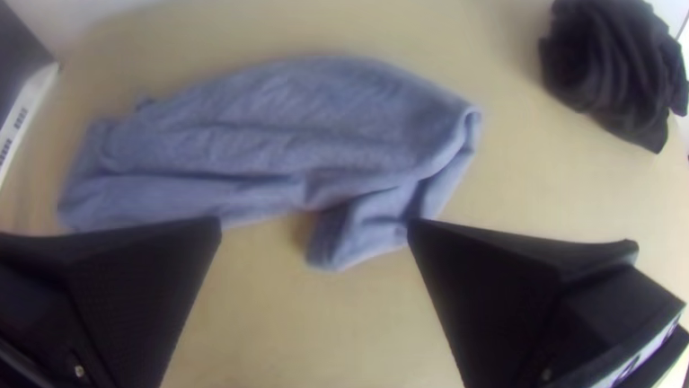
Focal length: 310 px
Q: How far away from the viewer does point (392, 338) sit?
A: 21.3 centimetres
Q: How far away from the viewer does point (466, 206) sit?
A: 23.9 centimetres
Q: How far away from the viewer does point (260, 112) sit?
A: 26.5 centimetres
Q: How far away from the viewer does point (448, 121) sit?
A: 19.3 centimetres
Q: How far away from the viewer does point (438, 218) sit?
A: 24.0 centimetres
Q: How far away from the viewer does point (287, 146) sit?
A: 24.0 centimetres
